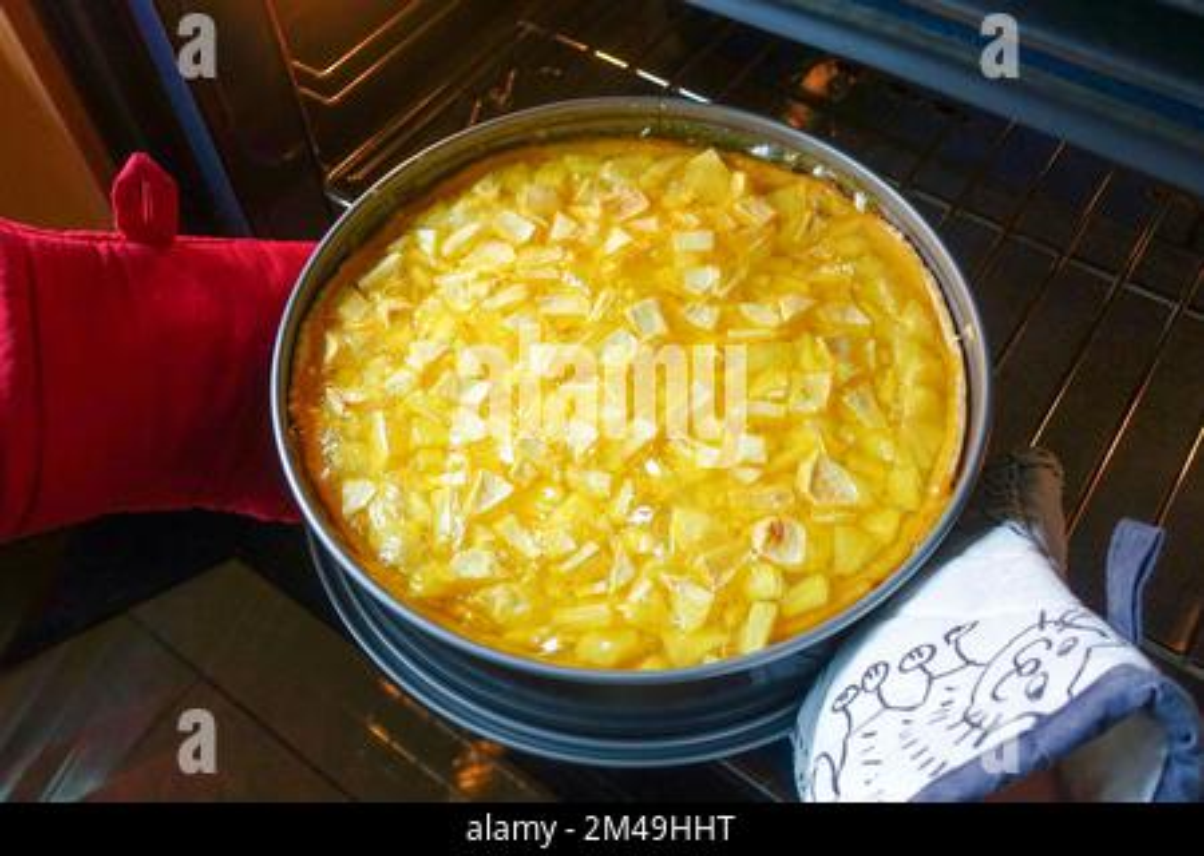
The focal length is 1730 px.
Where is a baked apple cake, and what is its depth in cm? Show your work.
Location: (565, 434)
Edge pixels: (292, 407), (961, 397)
Size in the image = √((961 - 292)² + (407 - 397)²) = 669 px
Physical size ≈ 25.5 cm
Distance from the camera = focal length · physical size / size in the image = 1730 · 25.5 / 669 = 65.9 cm
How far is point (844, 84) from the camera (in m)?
0.855
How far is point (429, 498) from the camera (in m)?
0.651
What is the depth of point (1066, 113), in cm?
59.0
